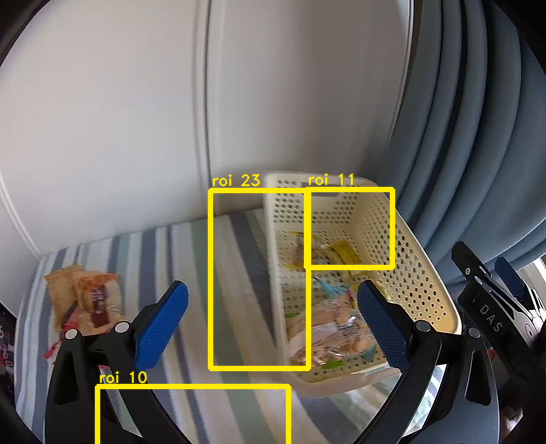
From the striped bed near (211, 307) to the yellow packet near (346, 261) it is 8.1 inches.
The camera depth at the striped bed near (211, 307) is 9.8 inches.
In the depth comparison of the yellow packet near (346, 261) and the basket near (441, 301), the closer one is the basket.
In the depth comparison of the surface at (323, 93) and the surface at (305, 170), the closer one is the surface at (323, 93).
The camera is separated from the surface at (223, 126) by 11.5 inches.
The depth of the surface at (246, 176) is 14.5 inches.
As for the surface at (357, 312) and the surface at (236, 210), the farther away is the surface at (236, 210).
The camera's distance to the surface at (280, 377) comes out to 7.4 inches.
